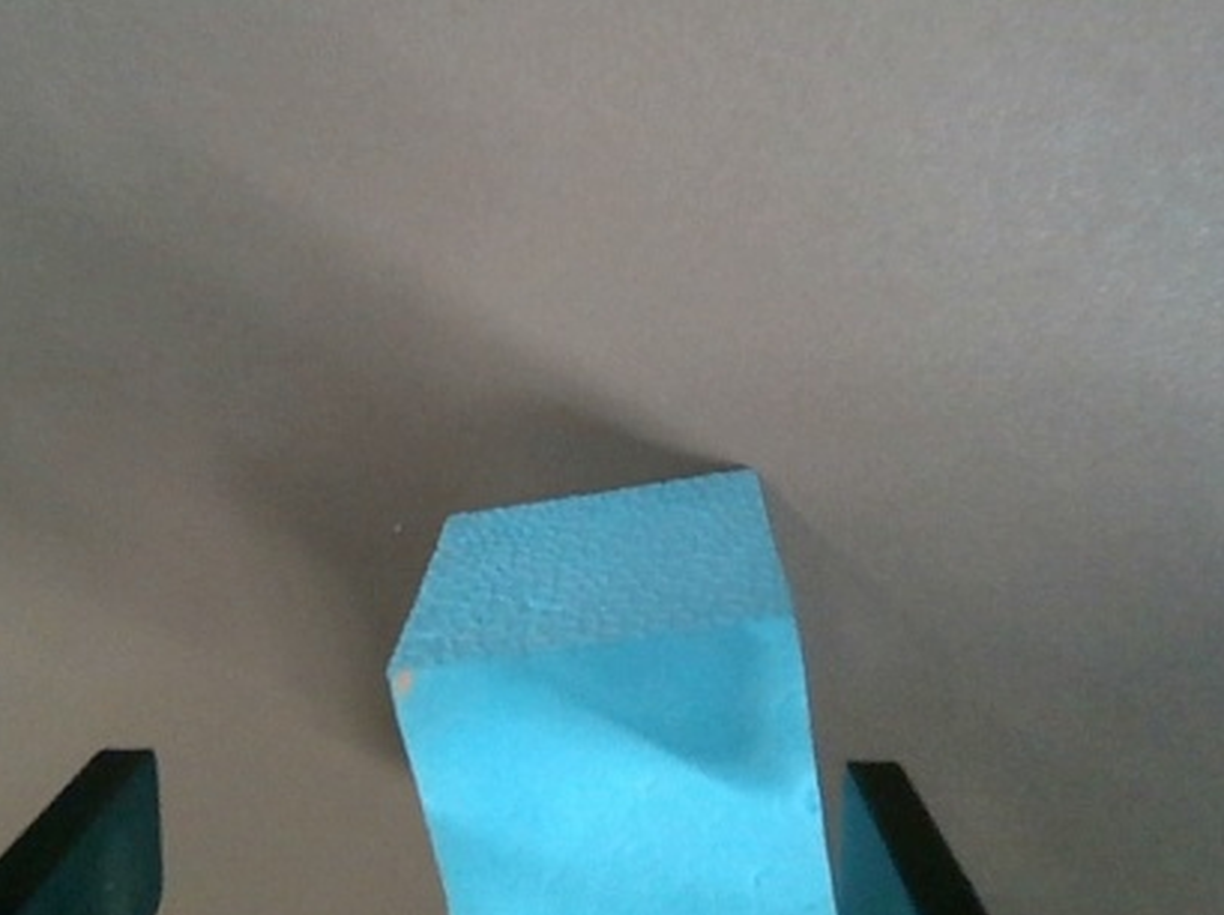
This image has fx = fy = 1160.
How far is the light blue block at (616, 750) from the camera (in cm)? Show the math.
True size ≈ 5.5 cm
Edges: (417, 783), (807, 719)
Size in pixels = √((807 - 417)² + (783 - 719)²) = 395 px
Distance from the camera = focal length · true size / size in pixels = 1160 · 5.5 / 395 = 16.2 cm
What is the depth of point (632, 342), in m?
0.209
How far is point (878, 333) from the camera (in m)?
0.206
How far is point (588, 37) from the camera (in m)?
0.195
